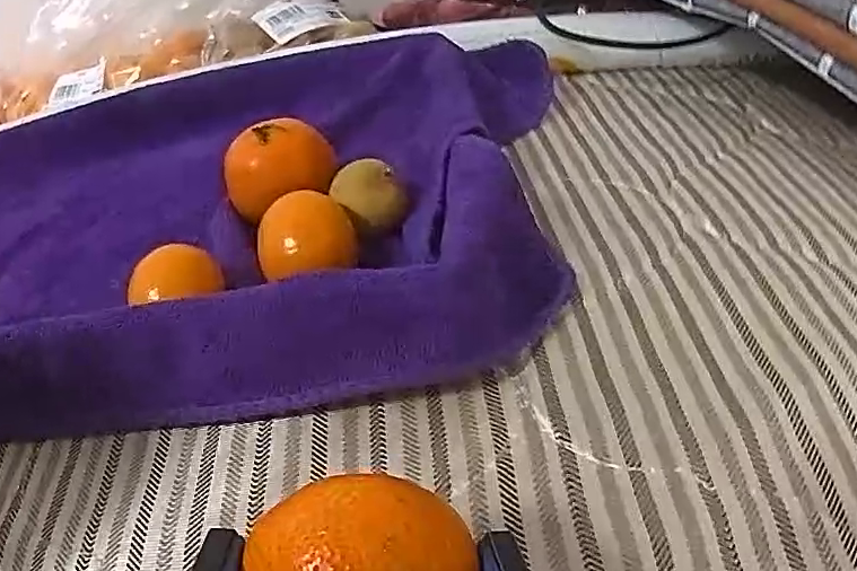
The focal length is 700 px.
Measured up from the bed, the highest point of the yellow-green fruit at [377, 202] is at 1.3 inches.
